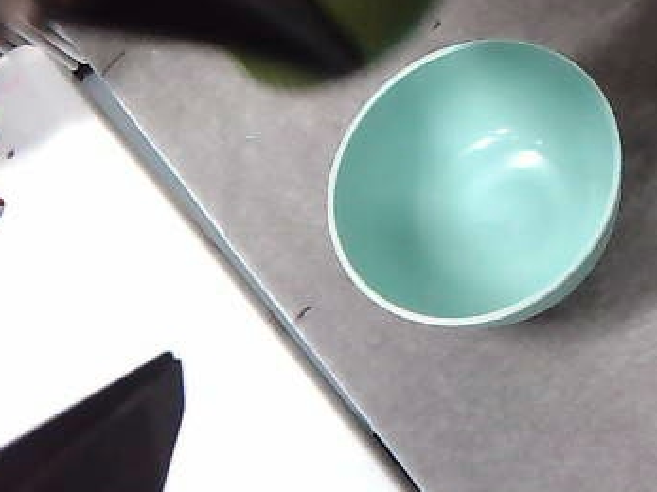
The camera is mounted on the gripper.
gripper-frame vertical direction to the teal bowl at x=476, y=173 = down
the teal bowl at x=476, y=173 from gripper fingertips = 258 mm
